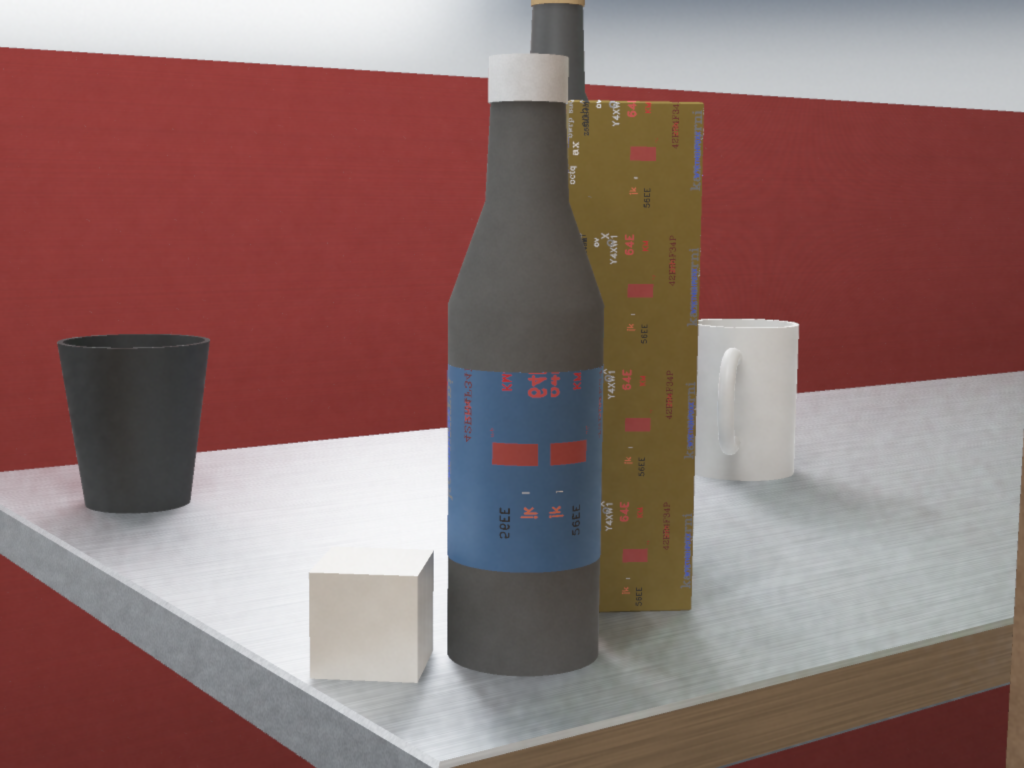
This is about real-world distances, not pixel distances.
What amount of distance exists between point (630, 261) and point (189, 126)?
716mm

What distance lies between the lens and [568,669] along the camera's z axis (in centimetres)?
56.2

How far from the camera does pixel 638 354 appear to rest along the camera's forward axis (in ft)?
2.065

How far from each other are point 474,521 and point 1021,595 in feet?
0.989

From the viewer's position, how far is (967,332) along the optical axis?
1.865 metres

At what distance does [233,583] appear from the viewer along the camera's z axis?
686mm

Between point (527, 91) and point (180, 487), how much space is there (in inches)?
15.59

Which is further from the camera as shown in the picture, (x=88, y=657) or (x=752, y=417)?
(x=88, y=657)

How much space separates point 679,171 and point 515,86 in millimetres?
105

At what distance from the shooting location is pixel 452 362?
0.561 meters

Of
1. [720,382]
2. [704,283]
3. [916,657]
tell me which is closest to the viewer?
[916,657]

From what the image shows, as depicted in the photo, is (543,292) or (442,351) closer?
(543,292)

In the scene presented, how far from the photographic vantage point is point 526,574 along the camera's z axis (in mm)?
552

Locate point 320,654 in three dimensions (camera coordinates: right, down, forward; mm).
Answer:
(-71, 101, 551)

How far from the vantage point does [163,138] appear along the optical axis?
4.037ft

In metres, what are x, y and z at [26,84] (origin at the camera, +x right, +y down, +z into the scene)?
(-0.381, -0.235, 1.161)

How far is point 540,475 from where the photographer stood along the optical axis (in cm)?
54.8
